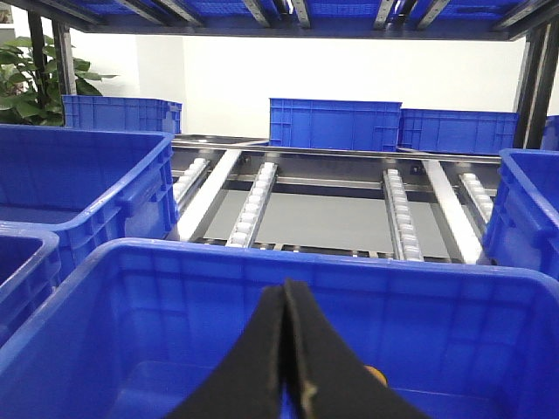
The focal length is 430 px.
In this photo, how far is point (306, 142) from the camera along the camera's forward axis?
132.7 centimetres

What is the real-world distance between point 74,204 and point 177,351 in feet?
1.447

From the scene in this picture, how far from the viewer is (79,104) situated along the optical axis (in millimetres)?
1675

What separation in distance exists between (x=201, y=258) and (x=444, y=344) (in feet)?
0.814

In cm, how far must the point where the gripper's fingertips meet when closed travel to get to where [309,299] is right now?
1.9

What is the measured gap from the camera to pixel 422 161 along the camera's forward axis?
0.967m

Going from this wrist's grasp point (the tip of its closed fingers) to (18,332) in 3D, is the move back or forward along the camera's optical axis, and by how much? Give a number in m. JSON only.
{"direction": "forward", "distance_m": 0.201}

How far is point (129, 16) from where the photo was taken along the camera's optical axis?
1.768 m

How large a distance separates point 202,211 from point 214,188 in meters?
0.089

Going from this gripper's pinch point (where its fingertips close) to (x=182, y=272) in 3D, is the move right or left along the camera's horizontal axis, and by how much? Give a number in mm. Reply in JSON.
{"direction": "left", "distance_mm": 100}

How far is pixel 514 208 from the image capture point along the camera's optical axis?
1.824 ft

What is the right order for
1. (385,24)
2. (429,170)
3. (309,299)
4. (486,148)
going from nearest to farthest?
(309,299) → (429,170) → (486,148) → (385,24)

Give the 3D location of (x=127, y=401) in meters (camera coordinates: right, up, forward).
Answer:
(-0.158, -0.205, 0.439)

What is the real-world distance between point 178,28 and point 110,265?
5.150 feet

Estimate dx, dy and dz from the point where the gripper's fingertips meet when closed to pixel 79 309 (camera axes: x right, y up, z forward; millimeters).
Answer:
(-174, -62, 252)

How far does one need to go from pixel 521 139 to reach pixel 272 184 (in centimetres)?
111.1

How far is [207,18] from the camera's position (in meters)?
1.721

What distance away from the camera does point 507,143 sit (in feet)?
4.945

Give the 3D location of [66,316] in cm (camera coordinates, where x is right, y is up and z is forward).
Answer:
(-17.6, -9.5, 35.2)

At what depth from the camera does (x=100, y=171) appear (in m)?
0.750

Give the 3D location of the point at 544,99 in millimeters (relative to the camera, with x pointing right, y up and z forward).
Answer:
(920, 356, 1517)

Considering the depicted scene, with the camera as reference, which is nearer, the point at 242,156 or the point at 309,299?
the point at 309,299

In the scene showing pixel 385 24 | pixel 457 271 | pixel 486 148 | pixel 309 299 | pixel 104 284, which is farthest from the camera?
pixel 385 24

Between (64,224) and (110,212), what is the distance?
73mm

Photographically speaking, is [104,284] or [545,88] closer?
[104,284]

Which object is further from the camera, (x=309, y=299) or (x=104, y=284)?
(x=104, y=284)

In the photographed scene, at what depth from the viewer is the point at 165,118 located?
5.562 feet
